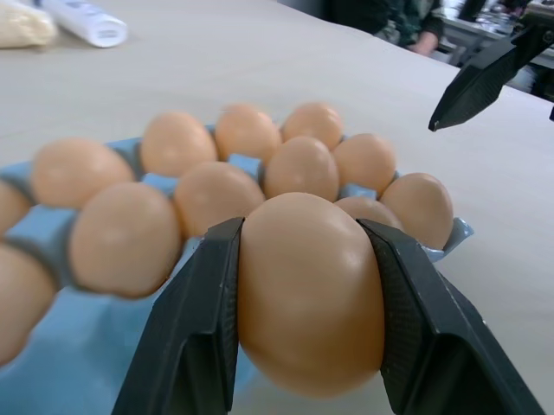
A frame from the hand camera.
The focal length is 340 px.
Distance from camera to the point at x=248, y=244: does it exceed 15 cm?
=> No
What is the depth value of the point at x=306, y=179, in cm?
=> That's 16.7 cm.
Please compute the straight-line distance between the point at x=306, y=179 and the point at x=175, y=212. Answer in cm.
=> Best guess: 6.4 cm.
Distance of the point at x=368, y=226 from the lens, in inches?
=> 3.6 in or so.
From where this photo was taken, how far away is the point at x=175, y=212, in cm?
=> 15.1 cm from the camera.
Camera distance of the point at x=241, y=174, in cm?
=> Close to 16.5 cm.
